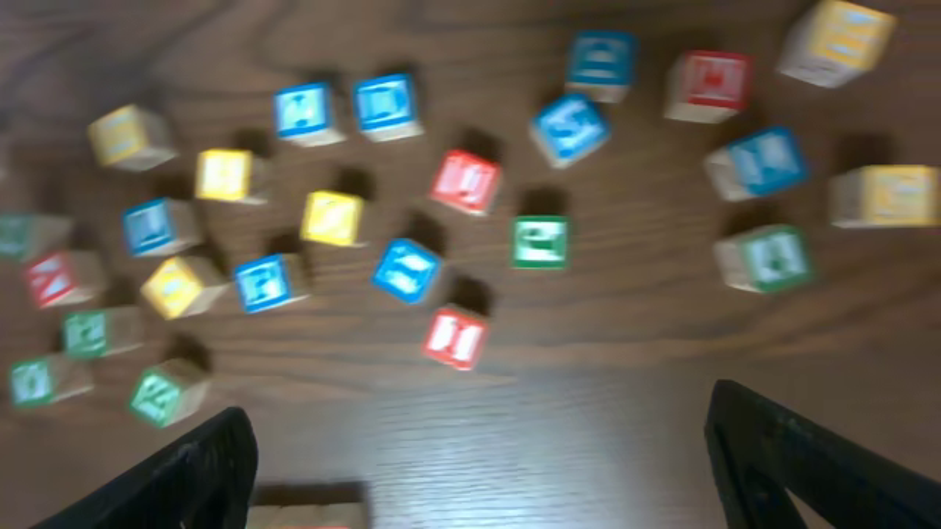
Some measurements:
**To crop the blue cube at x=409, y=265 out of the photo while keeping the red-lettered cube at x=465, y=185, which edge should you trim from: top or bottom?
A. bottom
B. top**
A

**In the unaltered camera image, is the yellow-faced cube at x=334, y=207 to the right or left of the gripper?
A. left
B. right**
A

